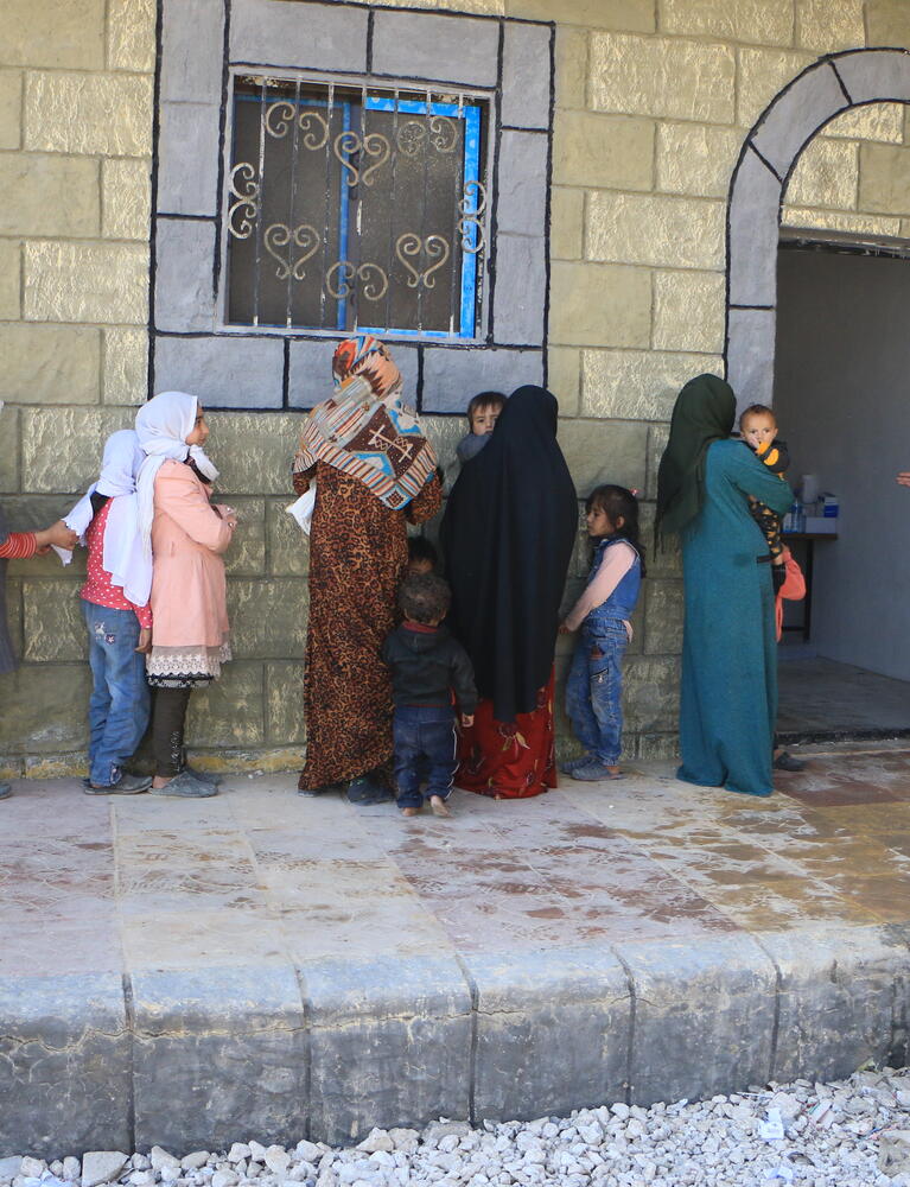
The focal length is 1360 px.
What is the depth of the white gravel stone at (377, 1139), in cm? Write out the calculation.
Edge pixels: (356, 1147), (394, 1144)
True size ~ 8.9 cm
Apparent size = sqrt((394 - 356)**2 + (1147 - 1144)**2) = 38 px
Distance = focal length * true size / apparent size = 1360 * 8.9 / 38 = 318.5 cm
